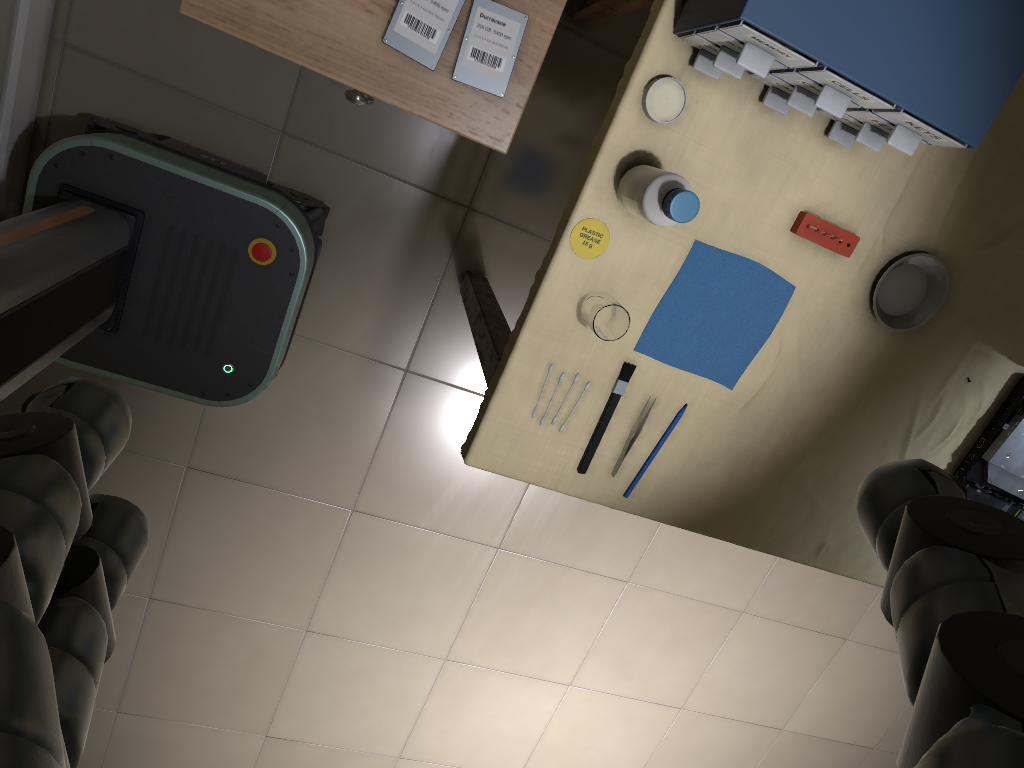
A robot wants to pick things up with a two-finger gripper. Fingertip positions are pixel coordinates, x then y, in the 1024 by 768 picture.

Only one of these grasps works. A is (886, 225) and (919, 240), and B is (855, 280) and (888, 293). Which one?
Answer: B

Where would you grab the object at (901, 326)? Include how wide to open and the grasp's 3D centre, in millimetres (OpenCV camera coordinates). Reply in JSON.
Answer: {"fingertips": [[919, 279], [938, 251]], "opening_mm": 38, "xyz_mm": [512, -146, 837]}

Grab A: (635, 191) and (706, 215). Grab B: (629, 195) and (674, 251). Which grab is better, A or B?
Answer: A

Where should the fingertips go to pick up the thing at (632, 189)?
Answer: [[648, 239], [684, 158]]

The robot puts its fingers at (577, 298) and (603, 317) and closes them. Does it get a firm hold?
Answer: Yes

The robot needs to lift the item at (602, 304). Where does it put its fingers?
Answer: [[571, 322], [619, 285]]

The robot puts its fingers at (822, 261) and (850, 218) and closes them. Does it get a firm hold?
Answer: Yes

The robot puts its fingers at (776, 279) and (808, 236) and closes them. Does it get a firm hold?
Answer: No

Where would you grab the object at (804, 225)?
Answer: [[813, 252], [834, 214]]

